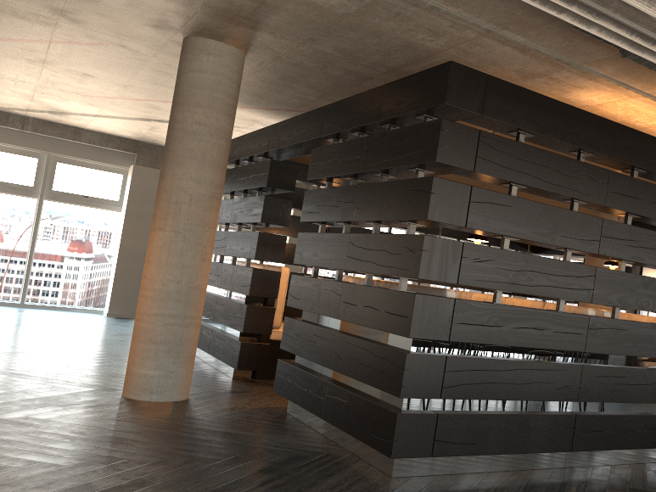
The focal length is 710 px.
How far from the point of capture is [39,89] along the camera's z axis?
10992mm

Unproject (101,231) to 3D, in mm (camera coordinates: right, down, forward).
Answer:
(-3751, -242, 14642)

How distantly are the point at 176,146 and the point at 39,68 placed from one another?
139 inches

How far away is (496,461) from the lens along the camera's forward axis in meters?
4.94

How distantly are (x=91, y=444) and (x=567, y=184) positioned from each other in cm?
353

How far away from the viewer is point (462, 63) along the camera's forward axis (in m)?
5.80

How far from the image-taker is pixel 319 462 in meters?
4.95

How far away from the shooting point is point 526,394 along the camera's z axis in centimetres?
495

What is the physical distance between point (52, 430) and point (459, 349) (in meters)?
2.67

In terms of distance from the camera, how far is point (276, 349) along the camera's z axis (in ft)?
27.8

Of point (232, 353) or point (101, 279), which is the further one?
point (101, 279)

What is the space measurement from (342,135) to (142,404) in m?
2.73

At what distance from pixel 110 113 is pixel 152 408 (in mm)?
6489

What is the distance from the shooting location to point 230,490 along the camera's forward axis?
426 centimetres

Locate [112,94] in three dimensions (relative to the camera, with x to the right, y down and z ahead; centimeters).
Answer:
(-251, -188, 1033)

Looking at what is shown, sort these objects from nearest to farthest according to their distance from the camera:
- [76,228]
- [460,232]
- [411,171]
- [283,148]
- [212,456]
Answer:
[212,456] < [411,171] < [283,148] < [460,232] < [76,228]

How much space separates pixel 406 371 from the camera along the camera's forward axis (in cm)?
462

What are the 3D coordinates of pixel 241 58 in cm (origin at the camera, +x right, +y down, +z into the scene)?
(-71, -166, 697)

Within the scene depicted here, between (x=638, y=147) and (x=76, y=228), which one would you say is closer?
(x=638, y=147)

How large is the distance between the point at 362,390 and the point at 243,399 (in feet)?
6.99

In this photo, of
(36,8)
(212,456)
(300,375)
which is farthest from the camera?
(36,8)

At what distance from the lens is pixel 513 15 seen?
4.58 metres

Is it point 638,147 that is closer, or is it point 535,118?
point 535,118
